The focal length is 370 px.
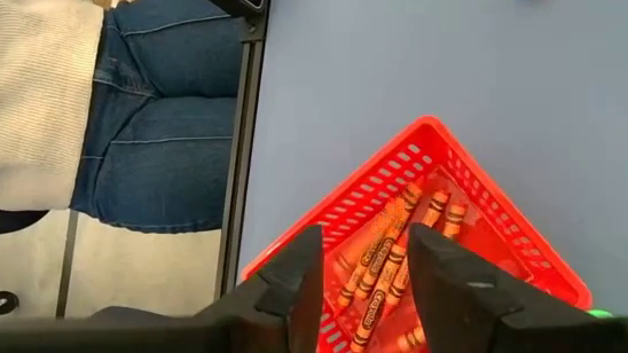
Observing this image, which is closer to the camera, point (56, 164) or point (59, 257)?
point (56, 164)

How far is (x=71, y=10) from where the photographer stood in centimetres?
52.4

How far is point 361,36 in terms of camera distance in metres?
0.27

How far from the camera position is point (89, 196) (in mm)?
549

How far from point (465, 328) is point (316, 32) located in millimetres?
266

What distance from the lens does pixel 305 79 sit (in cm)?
29.4

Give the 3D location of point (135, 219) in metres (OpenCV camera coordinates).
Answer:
(-0.257, 0.062, 0.548)

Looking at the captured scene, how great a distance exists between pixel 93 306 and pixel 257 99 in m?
1.51

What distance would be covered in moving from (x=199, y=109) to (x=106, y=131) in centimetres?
13.1

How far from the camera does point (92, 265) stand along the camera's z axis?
148.2 cm

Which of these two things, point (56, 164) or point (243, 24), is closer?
point (243, 24)

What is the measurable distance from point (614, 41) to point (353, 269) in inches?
8.07

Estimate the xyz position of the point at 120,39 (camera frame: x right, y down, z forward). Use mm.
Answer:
(-280, -199, 553)

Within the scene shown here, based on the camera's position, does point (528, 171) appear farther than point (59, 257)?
No

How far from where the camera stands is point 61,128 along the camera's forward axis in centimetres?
50.4

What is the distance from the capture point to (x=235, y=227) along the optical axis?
314 millimetres

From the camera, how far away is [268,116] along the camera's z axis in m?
0.31
